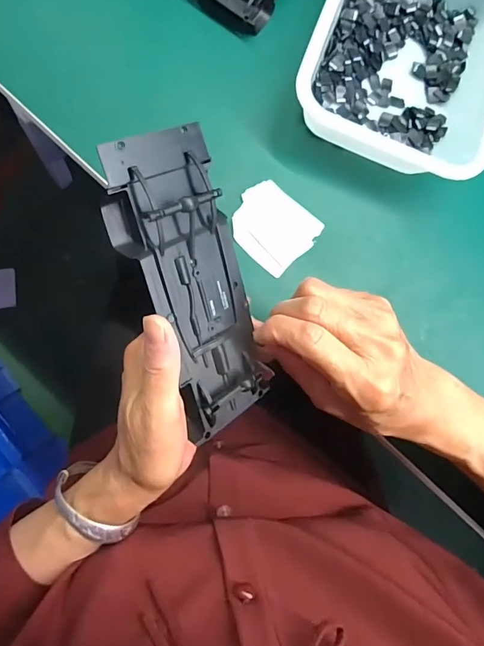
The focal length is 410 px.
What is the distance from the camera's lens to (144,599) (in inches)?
10.29

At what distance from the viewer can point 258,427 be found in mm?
470

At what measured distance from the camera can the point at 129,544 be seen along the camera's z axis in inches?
11.95

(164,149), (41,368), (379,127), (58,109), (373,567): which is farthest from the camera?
(41,368)

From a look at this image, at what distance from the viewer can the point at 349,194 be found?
1.338ft

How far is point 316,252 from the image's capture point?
398 mm

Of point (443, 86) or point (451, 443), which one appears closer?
point (451, 443)

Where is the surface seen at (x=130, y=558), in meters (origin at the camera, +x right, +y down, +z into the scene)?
(-0.074, 0.149, 0.291)

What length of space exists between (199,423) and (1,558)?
181 mm

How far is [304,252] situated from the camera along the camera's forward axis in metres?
0.40

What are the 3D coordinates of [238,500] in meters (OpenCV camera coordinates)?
(-0.006, 0.141, 0.370)

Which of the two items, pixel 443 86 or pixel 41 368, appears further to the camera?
pixel 41 368

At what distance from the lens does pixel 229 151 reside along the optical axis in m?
0.39

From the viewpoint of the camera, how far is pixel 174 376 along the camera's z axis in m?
0.24

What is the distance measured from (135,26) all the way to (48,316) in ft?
2.64

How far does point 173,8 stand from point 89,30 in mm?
90

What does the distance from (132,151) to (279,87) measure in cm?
25.3

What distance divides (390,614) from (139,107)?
1.383ft

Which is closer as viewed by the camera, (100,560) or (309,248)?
(100,560)

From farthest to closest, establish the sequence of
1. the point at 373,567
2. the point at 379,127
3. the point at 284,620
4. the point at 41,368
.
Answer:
the point at 41,368 → the point at 379,127 → the point at 373,567 → the point at 284,620

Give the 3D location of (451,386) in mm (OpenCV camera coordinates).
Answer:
(147, 41, 325)

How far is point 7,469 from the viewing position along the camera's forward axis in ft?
2.35

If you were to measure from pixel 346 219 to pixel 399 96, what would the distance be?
151 mm
